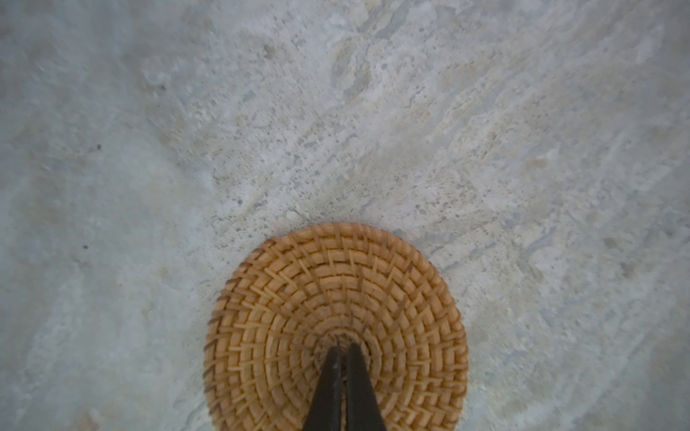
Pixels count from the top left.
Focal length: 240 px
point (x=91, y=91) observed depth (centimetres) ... 10.4
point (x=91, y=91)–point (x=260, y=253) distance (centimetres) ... 9.8
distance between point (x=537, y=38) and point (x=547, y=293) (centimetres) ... 10.8
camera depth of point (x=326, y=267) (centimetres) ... 10.0
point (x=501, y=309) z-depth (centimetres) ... 10.6
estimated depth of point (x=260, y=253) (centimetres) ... 10.0
